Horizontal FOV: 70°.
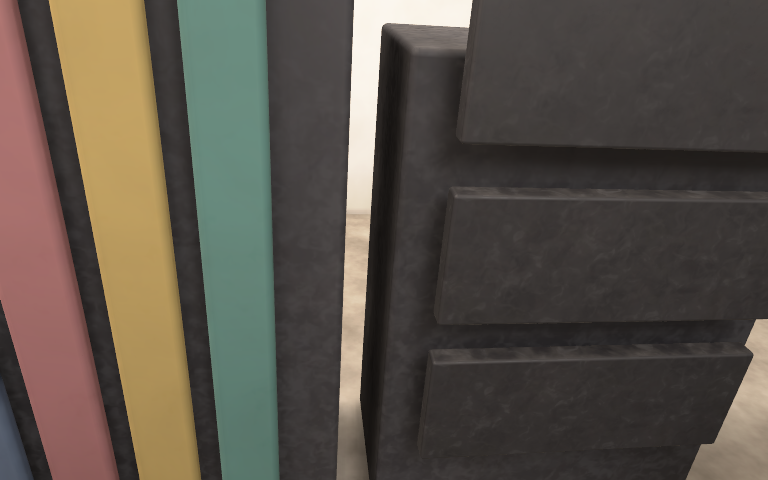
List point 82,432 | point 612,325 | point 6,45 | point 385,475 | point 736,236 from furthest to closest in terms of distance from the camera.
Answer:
1. point 385,475
2. point 612,325
3. point 82,432
4. point 736,236
5. point 6,45

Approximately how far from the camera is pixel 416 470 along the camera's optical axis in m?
1.408

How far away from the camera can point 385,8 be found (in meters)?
2.766

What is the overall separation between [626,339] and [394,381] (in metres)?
0.556

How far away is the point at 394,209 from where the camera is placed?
1.119 m

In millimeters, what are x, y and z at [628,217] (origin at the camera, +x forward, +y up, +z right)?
(1026, 42, 457)

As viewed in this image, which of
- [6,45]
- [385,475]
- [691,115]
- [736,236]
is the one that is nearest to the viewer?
[6,45]

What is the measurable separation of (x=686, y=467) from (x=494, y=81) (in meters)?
1.292

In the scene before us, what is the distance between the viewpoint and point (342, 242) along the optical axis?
109.2 cm

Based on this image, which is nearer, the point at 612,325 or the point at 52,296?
the point at 52,296

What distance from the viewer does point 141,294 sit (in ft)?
3.346

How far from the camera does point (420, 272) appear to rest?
3.747 ft

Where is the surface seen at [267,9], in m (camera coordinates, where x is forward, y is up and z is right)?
(0.884, 0.371, -0.188)

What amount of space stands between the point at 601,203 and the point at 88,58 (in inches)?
34.95

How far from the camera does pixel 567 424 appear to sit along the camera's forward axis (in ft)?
4.119

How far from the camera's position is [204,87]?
86.9 centimetres

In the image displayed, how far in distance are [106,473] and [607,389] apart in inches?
44.20

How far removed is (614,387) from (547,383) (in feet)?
0.530

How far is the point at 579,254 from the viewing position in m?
1.050

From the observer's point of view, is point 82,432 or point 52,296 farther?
point 82,432

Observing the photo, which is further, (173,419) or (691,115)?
(173,419)

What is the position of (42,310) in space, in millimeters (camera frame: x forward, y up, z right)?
(1010, -130, -628)

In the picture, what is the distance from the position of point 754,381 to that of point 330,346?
179.6 cm
